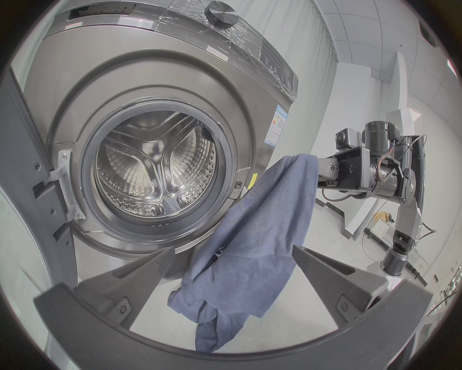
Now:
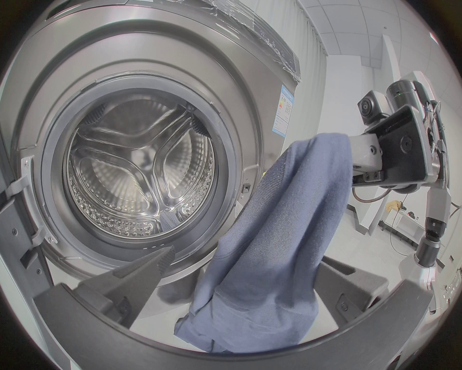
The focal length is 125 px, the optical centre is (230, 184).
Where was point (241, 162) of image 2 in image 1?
[236, 165]
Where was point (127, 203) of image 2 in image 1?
[136, 188]
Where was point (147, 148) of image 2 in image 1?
[157, 141]
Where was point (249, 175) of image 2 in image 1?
[241, 174]
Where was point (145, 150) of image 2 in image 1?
[155, 142]
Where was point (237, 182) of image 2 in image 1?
[231, 180]
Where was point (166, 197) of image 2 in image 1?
[169, 184]
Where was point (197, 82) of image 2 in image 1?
[209, 106]
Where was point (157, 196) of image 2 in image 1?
[161, 183]
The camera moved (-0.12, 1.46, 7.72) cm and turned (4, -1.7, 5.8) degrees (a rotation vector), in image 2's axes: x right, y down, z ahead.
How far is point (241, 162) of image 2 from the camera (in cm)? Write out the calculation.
Match in image 1: (236, 165)
Lens distortion: small
Without the rotation = (236, 165) rotated by (-4, 1.7, -5.8) degrees = (238, 173)
Parallax in y = 173 - 162 = 11 px
Pixels from centre = 173 - 184 = -11 px
Depth = (focal length · move down - pixels from centre · move ahead) / parallax = (125 · 1.46 - (-11) · 7.72) / 11 = (182.5 - (-84.92)) / 11 = 267.42 / 11 = 24.3 cm
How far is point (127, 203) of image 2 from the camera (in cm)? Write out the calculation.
Match in image 1: (136, 188)
Lens distortion: too large to triangulate
Depth ≈ 35.5 cm
